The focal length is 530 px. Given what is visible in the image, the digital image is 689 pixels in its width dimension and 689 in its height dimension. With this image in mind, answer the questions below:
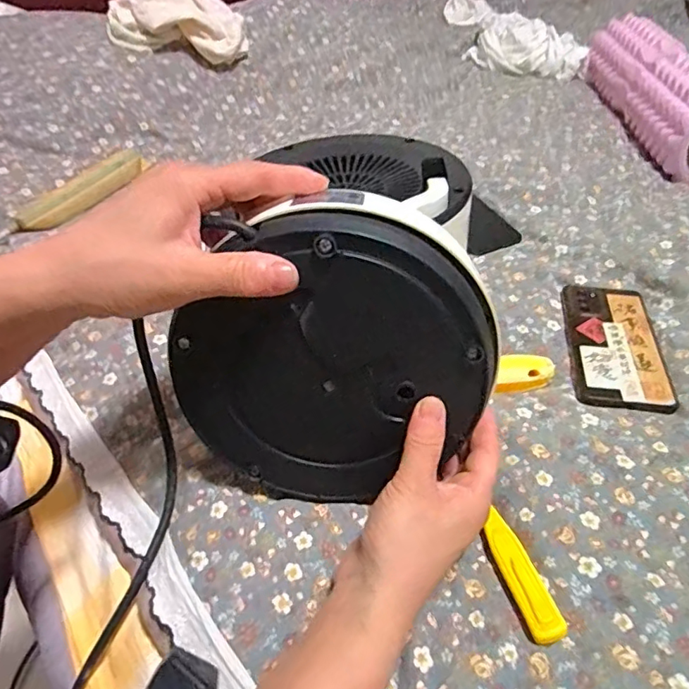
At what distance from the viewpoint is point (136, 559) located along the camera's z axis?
0.378 metres

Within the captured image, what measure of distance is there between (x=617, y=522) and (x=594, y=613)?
64mm

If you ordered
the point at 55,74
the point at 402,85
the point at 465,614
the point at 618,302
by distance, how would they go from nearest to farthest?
the point at 465,614
the point at 618,302
the point at 55,74
the point at 402,85

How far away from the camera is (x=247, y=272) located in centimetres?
27.2

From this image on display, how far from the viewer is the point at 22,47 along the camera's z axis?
0.919 m

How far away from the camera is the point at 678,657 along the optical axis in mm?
258

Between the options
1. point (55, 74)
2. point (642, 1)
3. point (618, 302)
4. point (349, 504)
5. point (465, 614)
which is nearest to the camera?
point (465, 614)

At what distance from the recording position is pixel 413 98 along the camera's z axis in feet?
3.072

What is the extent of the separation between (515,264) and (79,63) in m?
0.725

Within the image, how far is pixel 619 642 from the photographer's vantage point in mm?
270

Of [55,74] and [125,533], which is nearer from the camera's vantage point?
[125,533]

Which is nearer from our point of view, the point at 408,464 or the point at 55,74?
the point at 408,464

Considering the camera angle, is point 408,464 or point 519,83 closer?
point 408,464

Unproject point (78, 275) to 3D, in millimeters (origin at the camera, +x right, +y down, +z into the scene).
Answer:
(-124, -31, 259)

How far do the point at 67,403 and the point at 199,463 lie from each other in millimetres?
147

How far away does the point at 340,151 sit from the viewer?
0.503 metres

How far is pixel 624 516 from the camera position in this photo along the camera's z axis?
32.4cm

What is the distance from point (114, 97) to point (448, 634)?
0.855m

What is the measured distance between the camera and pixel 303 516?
36.6cm

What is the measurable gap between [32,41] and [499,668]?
1087mm

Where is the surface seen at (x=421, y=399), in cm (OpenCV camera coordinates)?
(4.7, 3.4, 31.9)

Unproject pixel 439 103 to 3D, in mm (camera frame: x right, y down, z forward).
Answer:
(166, -410, 938)

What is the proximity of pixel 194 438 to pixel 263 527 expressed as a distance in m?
0.094
